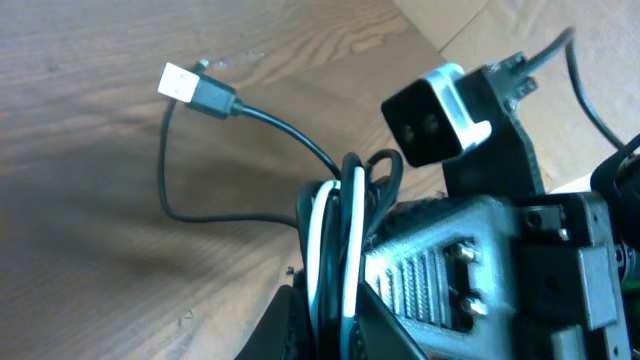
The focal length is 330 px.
Note to self: check how much farther the spot at [576, 114] is from the camera than the spot at [493, 231]. Tell me briefly. Answer: Around 50 centimetres, I think.
Which one is deeper in the image, the spot at [507, 119] or the spot at [34, 254]? Tell me briefly. Answer: Probably the spot at [34, 254].
For the spot at [24, 193] and the spot at [613, 73], which is farther from the camera? Answer in a sentence. Answer: The spot at [613, 73] is further.
is the spot at [613, 251] further away than 6.5 centimetres from cam Answer: yes
